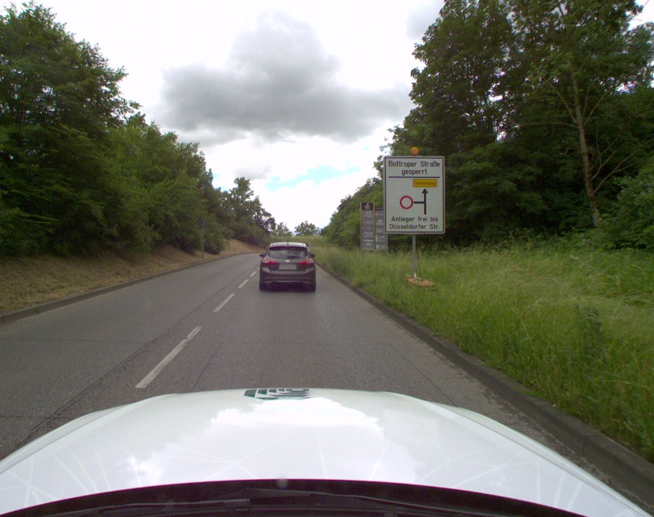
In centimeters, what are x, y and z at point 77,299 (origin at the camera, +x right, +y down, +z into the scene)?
(-620, 100, 916)

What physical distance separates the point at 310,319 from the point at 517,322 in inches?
161

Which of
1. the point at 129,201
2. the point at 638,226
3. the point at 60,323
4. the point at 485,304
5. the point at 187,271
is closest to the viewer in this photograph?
the point at 485,304

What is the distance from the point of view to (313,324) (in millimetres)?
7514

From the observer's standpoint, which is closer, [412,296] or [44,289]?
[412,296]

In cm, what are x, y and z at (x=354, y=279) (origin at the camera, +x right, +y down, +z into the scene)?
(84, 70, 1410)

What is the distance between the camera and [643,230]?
11.0 meters

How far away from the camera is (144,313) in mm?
8070

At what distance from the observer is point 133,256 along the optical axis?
58.6ft

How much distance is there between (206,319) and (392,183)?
19.6 feet

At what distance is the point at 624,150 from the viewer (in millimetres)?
17964

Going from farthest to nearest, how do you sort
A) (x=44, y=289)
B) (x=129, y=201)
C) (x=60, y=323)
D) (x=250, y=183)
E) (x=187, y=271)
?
(x=250, y=183) → (x=187, y=271) → (x=129, y=201) → (x=44, y=289) → (x=60, y=323)

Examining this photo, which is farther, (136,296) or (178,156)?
(178,156)

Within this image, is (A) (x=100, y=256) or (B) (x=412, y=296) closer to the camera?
(B) (x=412, y=296)

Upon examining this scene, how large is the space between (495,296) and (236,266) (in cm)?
1965

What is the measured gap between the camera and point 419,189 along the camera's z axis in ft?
35.6

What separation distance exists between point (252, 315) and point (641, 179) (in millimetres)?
12723

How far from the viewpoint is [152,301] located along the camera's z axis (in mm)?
9587

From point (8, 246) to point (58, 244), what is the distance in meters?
2.49

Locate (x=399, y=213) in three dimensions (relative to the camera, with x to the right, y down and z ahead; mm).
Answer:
(1799, -1187, 10798)

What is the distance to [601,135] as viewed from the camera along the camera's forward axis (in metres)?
18.8

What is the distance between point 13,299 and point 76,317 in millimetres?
2700

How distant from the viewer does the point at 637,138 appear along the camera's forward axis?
2143 cm
